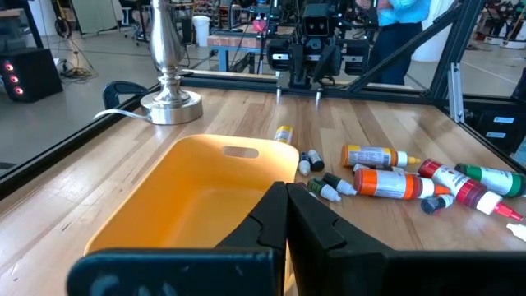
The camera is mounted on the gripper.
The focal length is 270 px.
(1) Give the along-axis distance from the fingertip plane to the orange tray near (189, 197).
Solution: 0.200 m
(2) What horizontal-and-vertical displacement aligns the gripper with the orange tray near (189, 197)?
Solution: 0.106 m left and 0.117 m down
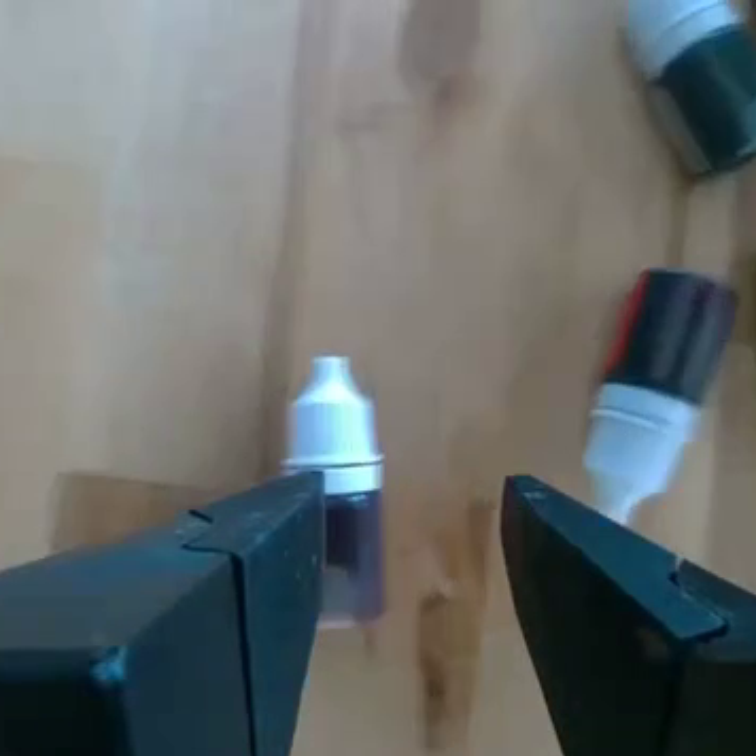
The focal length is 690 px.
(3) Give the along-axis distance from the fingertip plane to the food coloring bottles near (674, 351).
Solution: 0.024 m
(4) What horizontal-and-vertical displacement aligns the gripper with the food coloring bottles near (674, 351)?
Solution: 0.048 m right and 0.017 m up
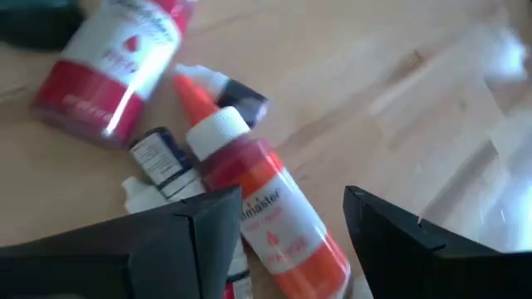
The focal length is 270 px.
(5) What horizontal-and-vertical displacement aligns the gripper with the orange-capped bottle near (266, 199)?
Solution: 0.012 m left and 0.004 m down
